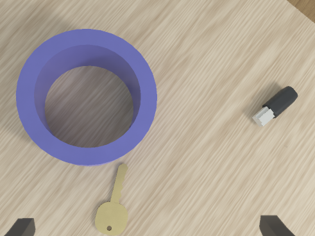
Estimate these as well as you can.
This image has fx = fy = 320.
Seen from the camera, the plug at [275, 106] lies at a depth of 11.6 in.
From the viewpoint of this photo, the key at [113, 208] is 10.4 in away.
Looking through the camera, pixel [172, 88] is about 11.6 in away.
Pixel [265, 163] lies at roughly 11.8 in from the camera.
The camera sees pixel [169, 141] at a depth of 11.2 in.
